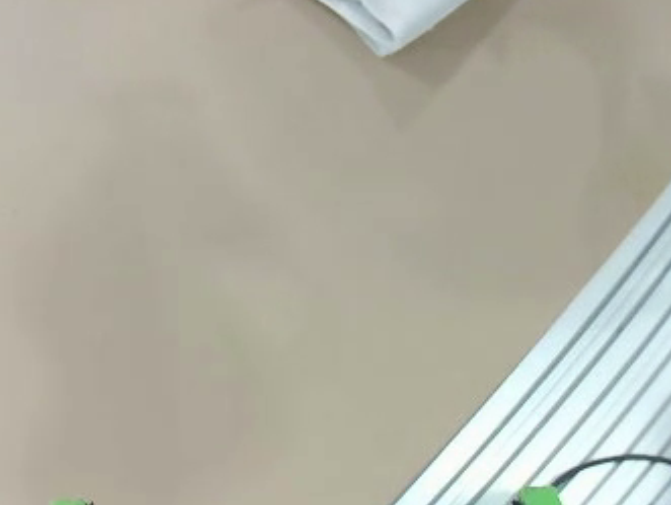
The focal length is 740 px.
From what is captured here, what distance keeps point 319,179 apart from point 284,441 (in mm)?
212

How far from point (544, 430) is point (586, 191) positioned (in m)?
0.252

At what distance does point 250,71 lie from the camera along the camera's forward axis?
0.609 metres

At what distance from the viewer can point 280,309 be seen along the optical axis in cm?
58.3

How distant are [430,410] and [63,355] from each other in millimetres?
307

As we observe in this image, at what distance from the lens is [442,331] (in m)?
0.576

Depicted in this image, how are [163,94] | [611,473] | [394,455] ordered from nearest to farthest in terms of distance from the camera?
[394,455]
[163,94]
[611,473]

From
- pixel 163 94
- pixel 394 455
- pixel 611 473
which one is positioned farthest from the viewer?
pixel 611 473

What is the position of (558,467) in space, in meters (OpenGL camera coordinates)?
(0.225, -0.211, -0.692)

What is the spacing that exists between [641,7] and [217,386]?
19.62 inches

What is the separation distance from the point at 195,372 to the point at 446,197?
0.246m

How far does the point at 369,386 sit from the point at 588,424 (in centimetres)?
26.7

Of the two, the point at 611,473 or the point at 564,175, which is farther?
the point at 611,473

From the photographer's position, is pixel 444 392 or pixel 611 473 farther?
pixel 611 473

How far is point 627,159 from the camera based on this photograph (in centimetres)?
58.8

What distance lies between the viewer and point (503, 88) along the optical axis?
0.600 m

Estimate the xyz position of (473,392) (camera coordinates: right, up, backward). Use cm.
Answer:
(11.0, -10.9, -56.9)

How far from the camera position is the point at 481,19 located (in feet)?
1.995

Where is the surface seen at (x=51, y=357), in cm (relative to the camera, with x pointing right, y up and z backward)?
(-23.9, -8.7, -58.5)

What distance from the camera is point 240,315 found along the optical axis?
58.4 cm

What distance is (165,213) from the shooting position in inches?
23.51

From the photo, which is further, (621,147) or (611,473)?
(611,473)

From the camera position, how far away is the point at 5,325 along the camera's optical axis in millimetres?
591
